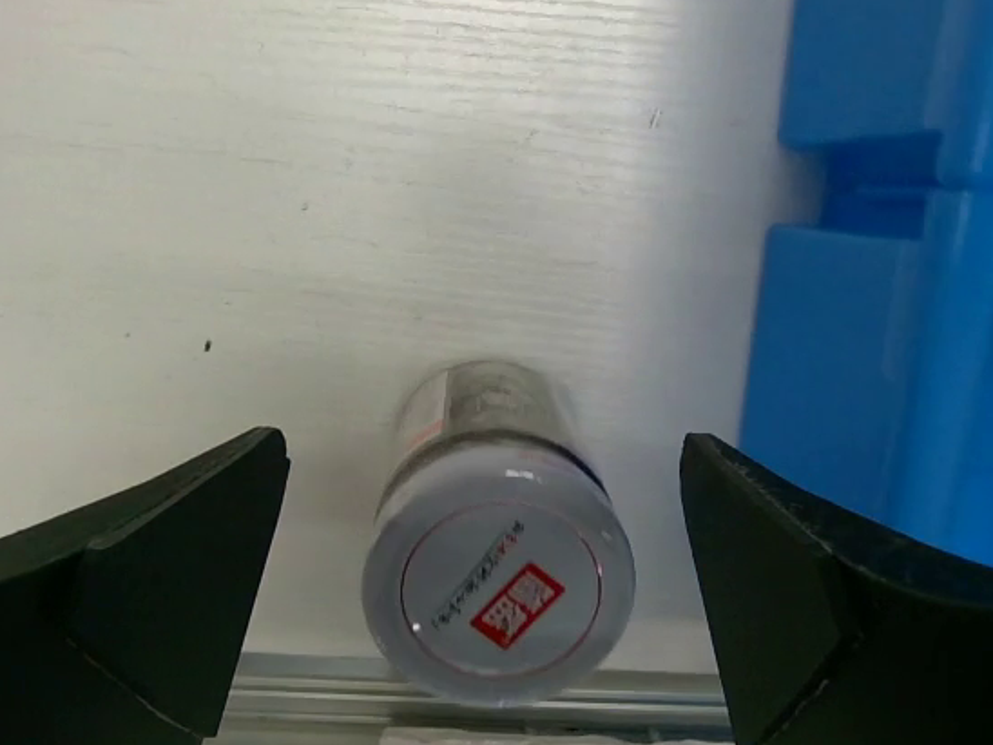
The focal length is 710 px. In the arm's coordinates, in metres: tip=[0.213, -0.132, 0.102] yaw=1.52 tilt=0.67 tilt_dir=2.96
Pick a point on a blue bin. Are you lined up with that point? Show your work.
Blue bin: at (943, 57)
Spot straight below the gripper: (472, 407)
Offset right in the image ≈ 0.085 m
Offset up in the image ≈ 0.076 m
Image right, in the arm's axes = (cos(yaw), sin(yaw)) = (cos(1.52), sin(1.52)) = (0.051, 0.999)
Image up, in the arm's axes = (-sin(yaw), cos(yaw)) = (-0.999, 0.051)
Move = offset right × image right + offset up × image up = 0.085 × (0.051, 0.999) + 0.076 × (-0.999, 0.051) = (-0.072, 0.089) m
Target = tip + move = (0.213, -0.132) + (-0.072, 0.089) = (0.141, -0.043) m
Length of the move = √((-0.072)² + 0.089²) = 0.114 m
Lined up (within 0.02 m)? 0.114 ≥ 0.02, so no
